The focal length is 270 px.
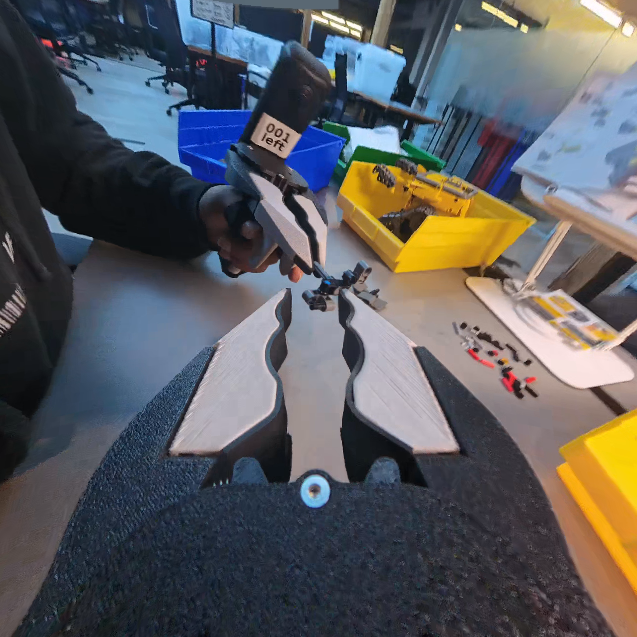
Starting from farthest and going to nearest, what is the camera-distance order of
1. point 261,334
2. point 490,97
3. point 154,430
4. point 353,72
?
point 490,97 > point 353,72 > point 261,334 > point 154,430

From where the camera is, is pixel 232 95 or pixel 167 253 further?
pixel 232 95

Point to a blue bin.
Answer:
(206, 144)

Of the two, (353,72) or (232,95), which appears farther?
(353,72)

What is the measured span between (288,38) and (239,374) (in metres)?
6.647

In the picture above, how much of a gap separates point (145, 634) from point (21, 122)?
38.9 centimetres

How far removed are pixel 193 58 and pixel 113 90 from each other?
1.852 metres

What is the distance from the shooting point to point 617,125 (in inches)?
12.96

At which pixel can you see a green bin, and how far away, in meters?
(379, 155), 0.633 meters

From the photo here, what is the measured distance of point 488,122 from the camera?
4204mm

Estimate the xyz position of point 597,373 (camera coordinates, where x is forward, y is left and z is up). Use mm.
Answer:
(366, -382, -75)

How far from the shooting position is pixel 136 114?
9.505 ft

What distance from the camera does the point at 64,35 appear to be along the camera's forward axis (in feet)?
9.585

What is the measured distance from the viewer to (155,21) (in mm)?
3193

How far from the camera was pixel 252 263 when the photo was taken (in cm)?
22.5

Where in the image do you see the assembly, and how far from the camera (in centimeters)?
[327,289], 16.3 centimeters

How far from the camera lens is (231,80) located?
7.306 ft

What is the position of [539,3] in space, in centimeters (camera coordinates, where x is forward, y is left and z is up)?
(356.7, -295.6, 420.1)

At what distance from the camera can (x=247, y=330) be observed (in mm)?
102

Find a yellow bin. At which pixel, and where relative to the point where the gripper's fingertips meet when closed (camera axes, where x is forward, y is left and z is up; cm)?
[431,238], offset (24.5, -16.8, 10.5)

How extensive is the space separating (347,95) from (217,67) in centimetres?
166.0
